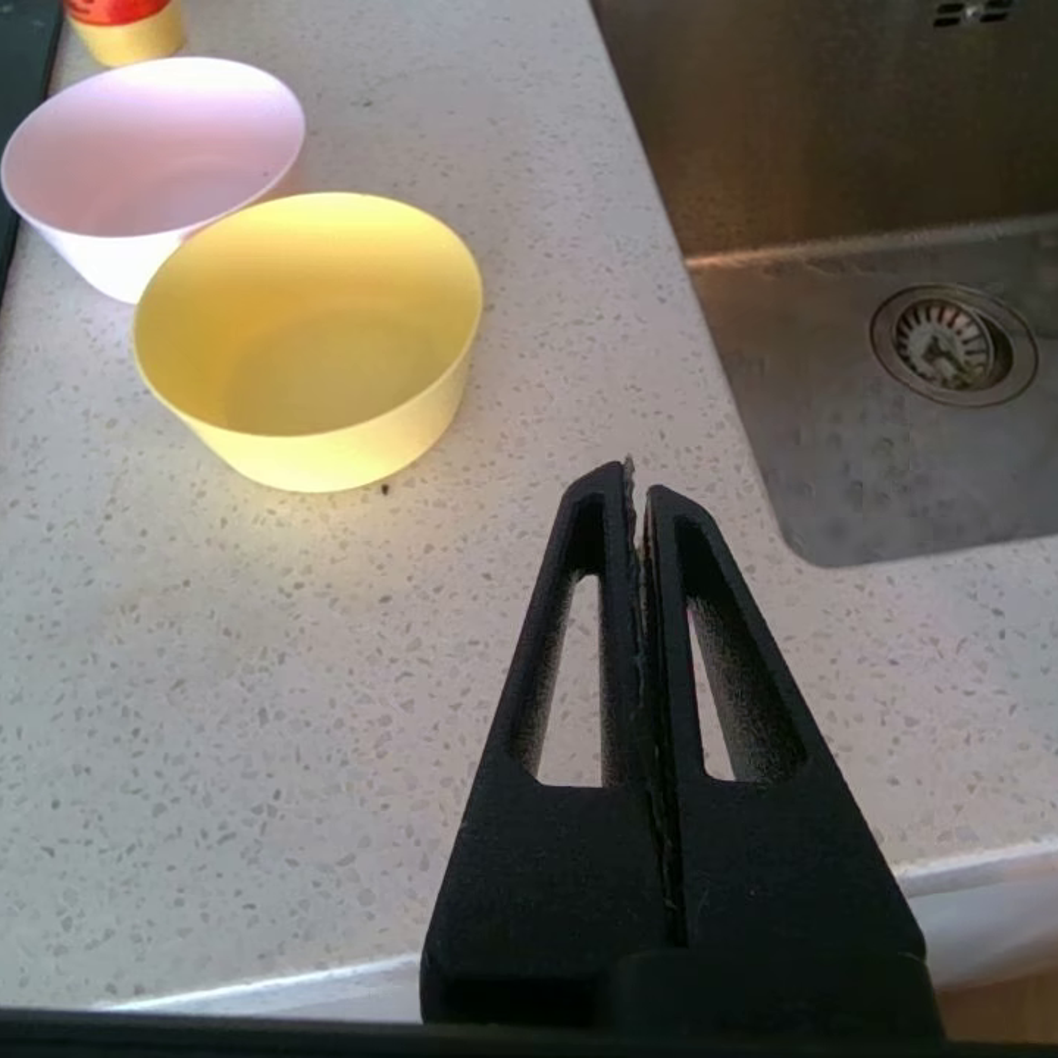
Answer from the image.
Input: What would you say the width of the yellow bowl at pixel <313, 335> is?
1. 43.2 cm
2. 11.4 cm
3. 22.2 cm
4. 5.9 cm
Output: 2
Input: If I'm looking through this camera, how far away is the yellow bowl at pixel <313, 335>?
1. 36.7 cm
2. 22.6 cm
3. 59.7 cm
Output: 1
